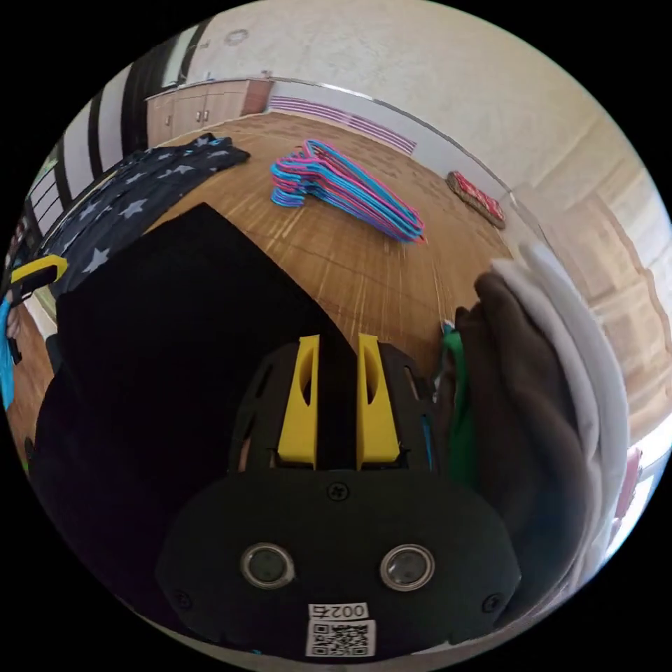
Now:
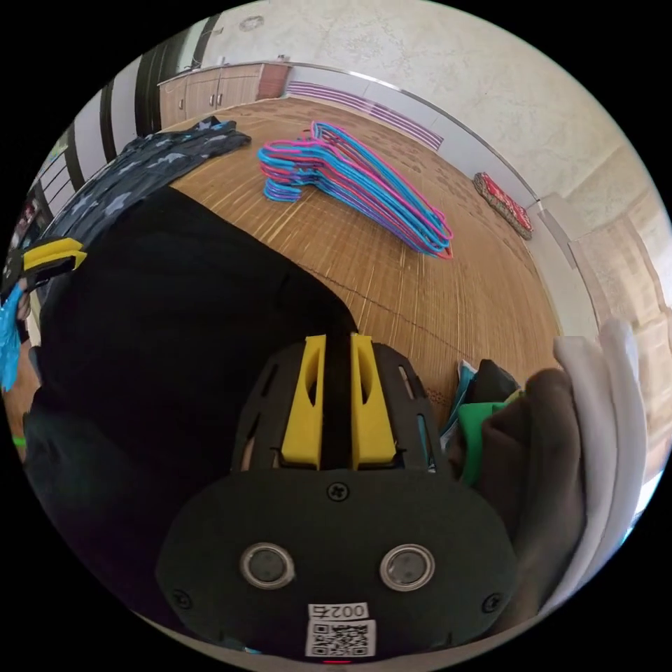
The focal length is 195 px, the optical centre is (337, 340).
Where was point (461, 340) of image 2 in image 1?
[441, 307]
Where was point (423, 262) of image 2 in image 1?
[402, 248]
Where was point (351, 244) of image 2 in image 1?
[346, 237]
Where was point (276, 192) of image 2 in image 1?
[283, 199]
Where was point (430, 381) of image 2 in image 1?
[420, 336]
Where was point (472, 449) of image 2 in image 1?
[456, 355]
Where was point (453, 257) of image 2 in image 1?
[429, 246]
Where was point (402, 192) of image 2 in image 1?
[382, 196]
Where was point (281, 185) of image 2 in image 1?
[289, 193]
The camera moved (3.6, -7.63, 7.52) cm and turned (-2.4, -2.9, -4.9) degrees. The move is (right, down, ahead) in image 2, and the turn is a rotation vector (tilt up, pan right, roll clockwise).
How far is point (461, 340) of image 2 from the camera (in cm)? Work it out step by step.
Match in image 1: (441, 307)
Lens distortion: too large to triangulate
Depth ≈ 34.6 cm
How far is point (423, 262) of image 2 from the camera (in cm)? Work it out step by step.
Match in image 1: (402, 248)
Lens distortion: too large to triangulate
Depth ≈ 38.3 cm
